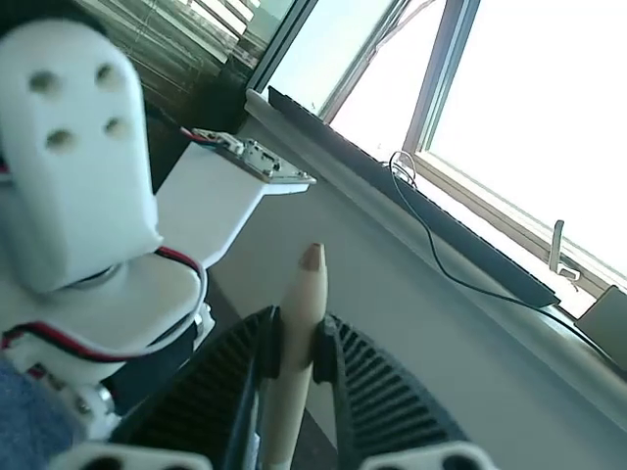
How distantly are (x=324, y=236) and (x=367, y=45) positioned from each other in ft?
1.296

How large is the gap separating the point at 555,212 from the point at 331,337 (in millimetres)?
587

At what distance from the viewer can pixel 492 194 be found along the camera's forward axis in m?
0.649

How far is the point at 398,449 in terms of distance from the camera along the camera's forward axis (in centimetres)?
7.9

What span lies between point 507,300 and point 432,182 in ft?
1.021

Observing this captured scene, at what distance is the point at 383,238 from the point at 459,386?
0.178 meters

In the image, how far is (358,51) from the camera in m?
0.763

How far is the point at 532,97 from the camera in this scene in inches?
24.53

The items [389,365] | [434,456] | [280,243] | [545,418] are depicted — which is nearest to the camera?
[434,456]

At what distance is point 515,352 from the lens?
428 mm

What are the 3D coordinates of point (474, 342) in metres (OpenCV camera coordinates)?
(0.151, 0.108, 0.449)

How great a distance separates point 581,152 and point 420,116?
0.765ft

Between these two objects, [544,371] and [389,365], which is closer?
[389,365]

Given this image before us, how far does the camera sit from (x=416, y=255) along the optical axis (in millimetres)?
494

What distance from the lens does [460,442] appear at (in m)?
0.079

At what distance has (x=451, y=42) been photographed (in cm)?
66.3

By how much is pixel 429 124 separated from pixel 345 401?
0.666 meters

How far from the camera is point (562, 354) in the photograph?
1.250 ft

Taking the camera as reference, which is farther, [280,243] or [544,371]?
[280,243]

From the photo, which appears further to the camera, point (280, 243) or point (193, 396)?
point (280, 243)

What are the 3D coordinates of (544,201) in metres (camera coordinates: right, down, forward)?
(0.304, -0.048, 0.617)

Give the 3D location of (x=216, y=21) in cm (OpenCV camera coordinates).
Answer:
(-15.5, -30.3, 62.7)

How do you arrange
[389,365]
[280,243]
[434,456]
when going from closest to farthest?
[434,456], [389,365], [280,243]
